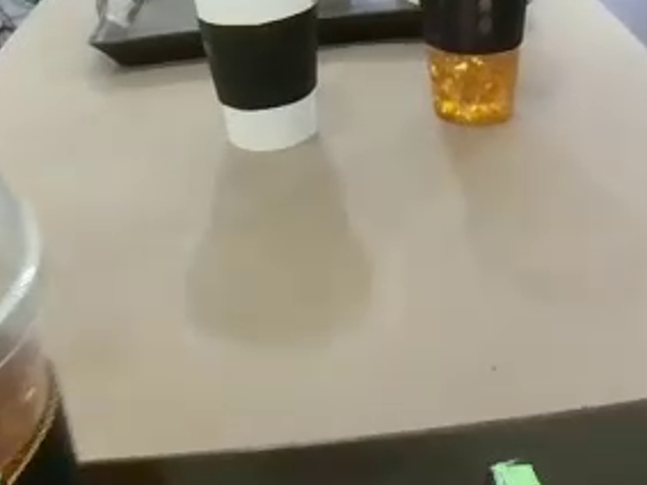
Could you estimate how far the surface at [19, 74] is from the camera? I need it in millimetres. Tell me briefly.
The surface at [19, 74] is at a depth of 715 mm.

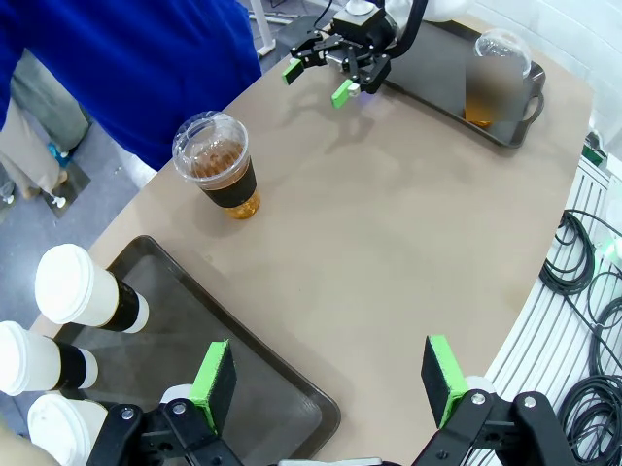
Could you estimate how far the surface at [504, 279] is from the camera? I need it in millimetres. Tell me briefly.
The surface at [504, 279] is at a depth of 452 mm.

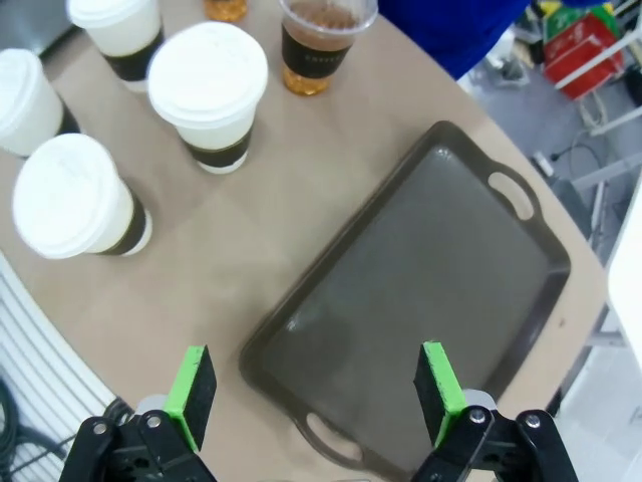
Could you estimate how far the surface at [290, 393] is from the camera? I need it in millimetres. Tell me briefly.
The surface at [290, 393] is at a depth of 370 mm.

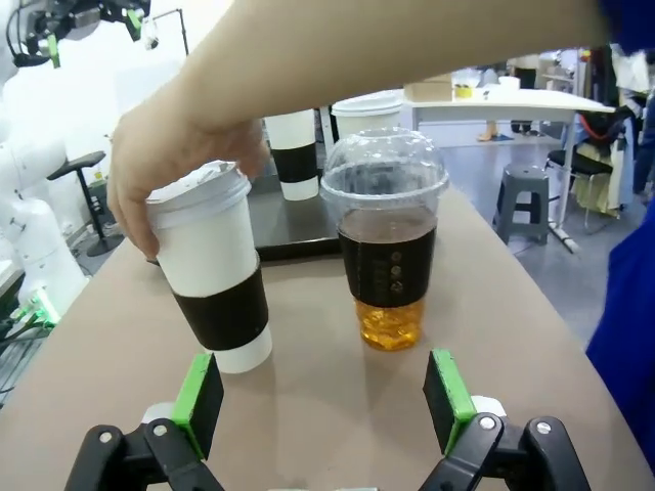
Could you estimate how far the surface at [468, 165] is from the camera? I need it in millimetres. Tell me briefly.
The surface at [468, 165] is at a depth of 3328 mm.

